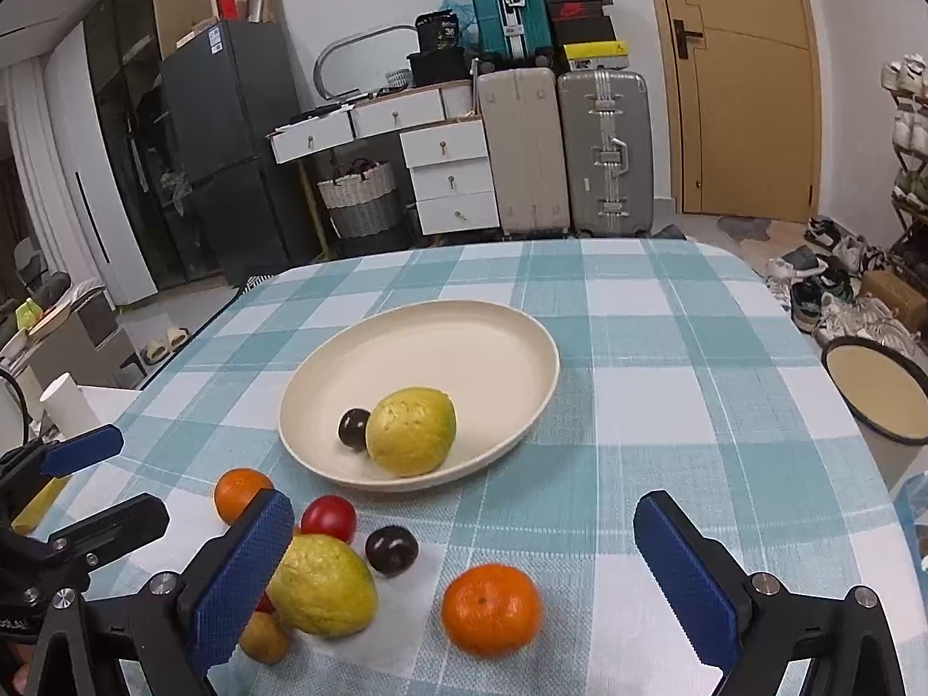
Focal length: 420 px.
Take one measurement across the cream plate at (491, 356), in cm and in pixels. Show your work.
Actual span ≈ 19.0 cm
Edge pixels: (283, 441), (557, 350)
Span in the image = sqrt((557 - 283)^2 + (441 - 350)^2) = 289 px
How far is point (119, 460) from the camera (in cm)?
29.9
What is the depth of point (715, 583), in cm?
6.4
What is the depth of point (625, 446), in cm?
23.0
